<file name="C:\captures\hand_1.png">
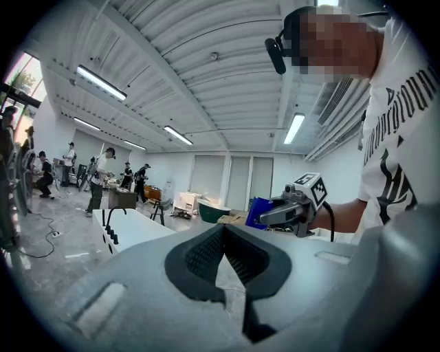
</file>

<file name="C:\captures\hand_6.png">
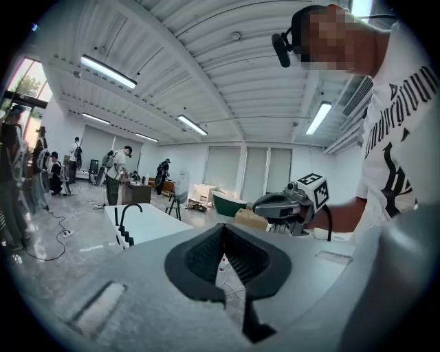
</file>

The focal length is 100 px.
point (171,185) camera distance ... 4.89 m
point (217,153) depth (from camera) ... 4.60 m
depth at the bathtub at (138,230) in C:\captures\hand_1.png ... 1.01 m
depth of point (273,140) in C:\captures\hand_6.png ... 3.38 m
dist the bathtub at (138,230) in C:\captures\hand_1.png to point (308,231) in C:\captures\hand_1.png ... 1.60 m
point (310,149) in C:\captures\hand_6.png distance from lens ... 2.95 m
